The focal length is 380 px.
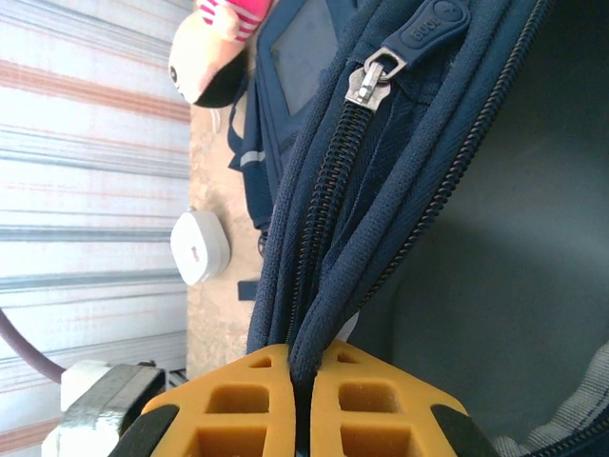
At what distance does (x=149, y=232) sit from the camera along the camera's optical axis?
2.151 feet

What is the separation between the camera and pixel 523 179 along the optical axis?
0.582 feet

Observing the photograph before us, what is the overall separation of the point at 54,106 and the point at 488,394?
65.4 cm

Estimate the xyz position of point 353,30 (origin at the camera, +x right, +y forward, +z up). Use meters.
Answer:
(0.012, 0.085, 0.045)

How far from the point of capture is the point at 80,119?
22.96 inches

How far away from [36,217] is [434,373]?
584 millimetres

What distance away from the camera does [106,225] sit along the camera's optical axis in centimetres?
61.1

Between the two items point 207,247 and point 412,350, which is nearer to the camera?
point 412,350

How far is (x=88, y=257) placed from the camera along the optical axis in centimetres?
59.4

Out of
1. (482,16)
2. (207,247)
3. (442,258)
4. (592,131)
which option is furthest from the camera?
(207,247)

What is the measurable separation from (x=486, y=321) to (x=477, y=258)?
0.107ft

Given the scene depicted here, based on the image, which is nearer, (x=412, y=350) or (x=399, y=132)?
(x=399, y=132)

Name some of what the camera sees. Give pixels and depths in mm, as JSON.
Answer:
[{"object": "doll", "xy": [215, 43], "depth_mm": 436}]

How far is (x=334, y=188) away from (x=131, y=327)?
65.8 cm

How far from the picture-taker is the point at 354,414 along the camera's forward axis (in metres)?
0.061

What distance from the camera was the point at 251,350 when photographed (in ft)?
0.297

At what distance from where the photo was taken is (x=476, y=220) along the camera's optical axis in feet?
0.640

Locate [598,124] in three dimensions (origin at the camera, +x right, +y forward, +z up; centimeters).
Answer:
(12.4, 15.6, 4.3)
